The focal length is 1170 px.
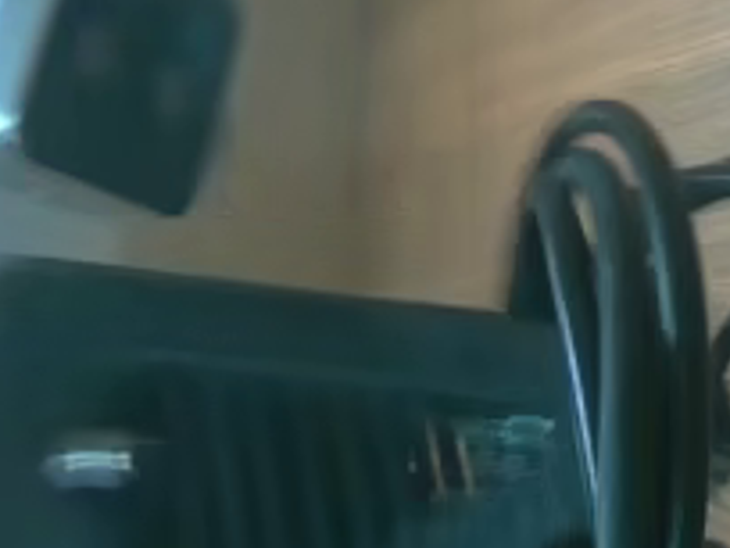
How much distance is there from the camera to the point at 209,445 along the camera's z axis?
14.0 cm

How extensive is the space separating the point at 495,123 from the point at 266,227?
0.311 metres

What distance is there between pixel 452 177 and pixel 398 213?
0.357 ft

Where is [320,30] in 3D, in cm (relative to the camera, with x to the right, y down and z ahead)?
(-3.3, -19.6, 95.2)

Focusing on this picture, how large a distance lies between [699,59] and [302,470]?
37.1 cm

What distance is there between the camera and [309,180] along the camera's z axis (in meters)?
0.950

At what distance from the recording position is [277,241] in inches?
37.21

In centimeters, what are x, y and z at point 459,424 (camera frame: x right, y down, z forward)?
(1.1, 1.7, 13.7)

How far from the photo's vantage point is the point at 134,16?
0.188 m

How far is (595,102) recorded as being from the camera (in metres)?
0.552

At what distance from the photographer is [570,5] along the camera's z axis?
0.582 m

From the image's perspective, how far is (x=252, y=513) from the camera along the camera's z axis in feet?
0.450

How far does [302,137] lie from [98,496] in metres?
0.820

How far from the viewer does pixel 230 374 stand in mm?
142

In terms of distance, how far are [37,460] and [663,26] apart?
408 millimetres

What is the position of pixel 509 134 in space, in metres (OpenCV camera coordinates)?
(0.082, -0.079, 0.651)

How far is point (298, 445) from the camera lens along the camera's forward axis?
0.455 feet

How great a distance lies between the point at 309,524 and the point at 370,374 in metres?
0.018
